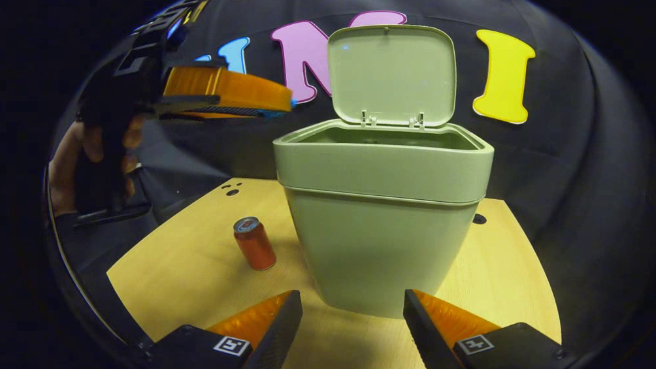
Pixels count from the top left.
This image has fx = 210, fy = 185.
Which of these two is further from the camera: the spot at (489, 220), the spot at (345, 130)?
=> spot at (489, 220)
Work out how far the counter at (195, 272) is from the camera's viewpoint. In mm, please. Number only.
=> 389
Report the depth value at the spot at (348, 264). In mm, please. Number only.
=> 217
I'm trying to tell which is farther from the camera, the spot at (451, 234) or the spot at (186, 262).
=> spot at (186, 262)
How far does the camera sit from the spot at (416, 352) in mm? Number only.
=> 186
